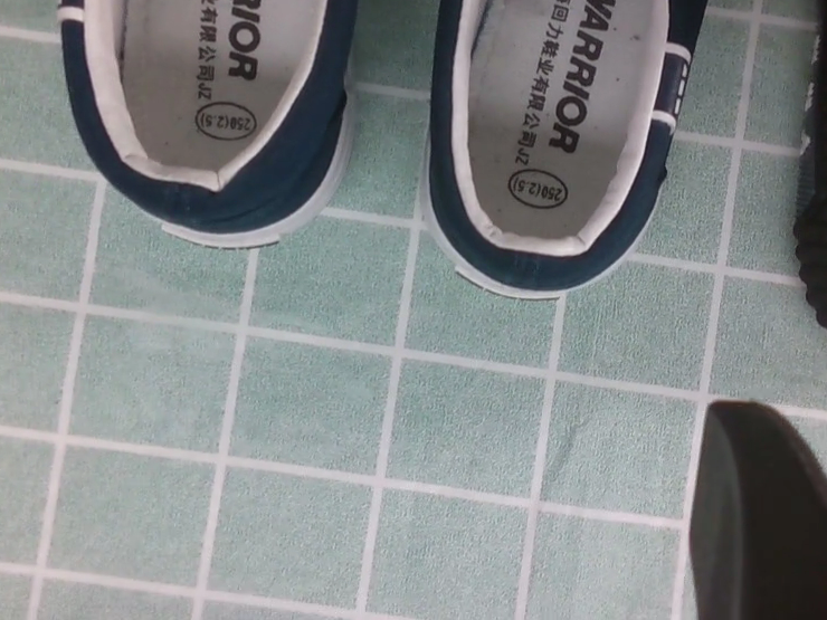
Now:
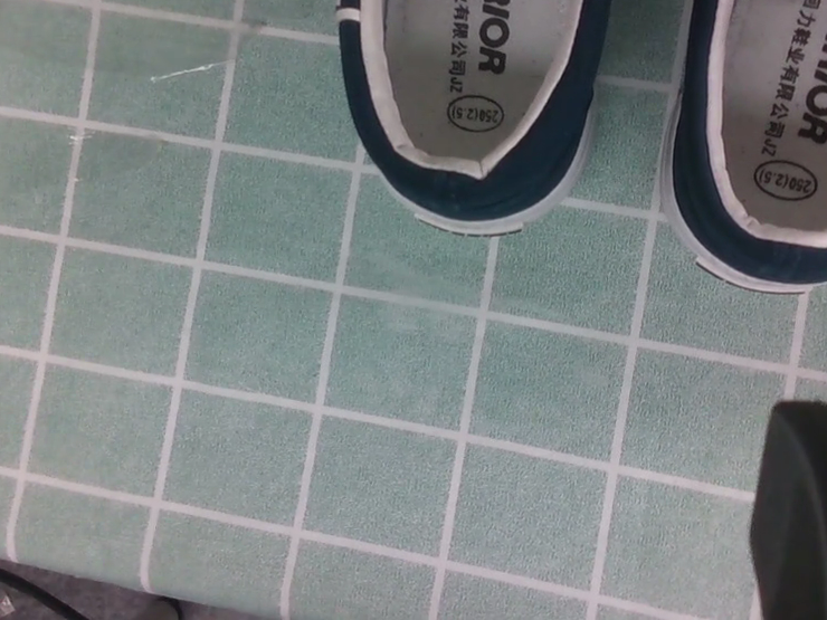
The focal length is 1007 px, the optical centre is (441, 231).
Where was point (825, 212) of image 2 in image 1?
[571, 220]
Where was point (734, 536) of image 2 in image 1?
[498, 542]
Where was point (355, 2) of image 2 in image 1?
[79, 1]
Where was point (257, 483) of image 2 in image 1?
out of view
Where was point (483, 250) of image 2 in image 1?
[241, 263]
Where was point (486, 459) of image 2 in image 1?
[247, 481]
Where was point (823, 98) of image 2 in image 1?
[571, 109]
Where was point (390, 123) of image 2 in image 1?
[118, 131]
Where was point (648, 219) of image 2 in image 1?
[411, 228]
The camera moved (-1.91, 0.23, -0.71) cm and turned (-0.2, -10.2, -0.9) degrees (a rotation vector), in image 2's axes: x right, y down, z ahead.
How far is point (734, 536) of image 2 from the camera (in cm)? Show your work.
Match in image 1: (498, 542)
Lens distortion: small
Corrected for the turn = (498, 542) rotated by (0.2, 10.2, 0.9) degrees = (676, 549)
Disparity in x = 676 - 734 = -58 px
Pixels from centre = 676 - 441 = 235 px
Depth = (focal length · move right - pixels from centre · move ahead) / disparity = (1007 · (-1.91) - 235 · (-0.71)) / (-58) = (-1923.37 - (-166.85)) / (-58) = -1756.52 / (-58) = 30.3 cm
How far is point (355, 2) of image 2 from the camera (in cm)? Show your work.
Match in image 1: (79, 1)
Lens distortion: small
Corrected for the turn = (79, 1) rotated by (0.2, 10.2, 0.9) degrees = (274, 4)
Disparity in x = 274 - 355 = -81 px
Pixels from centre = 274 - 441 = -167 px
Depth = (focal length · move right - pixels from centre · move ahead) / disparity = (1007 · (-1.91) - (-167) · (-0.71)) / (-81) = (-1923.37 - 118.57) / (-81) = -2041.94 / (-81) = 25.2 cm
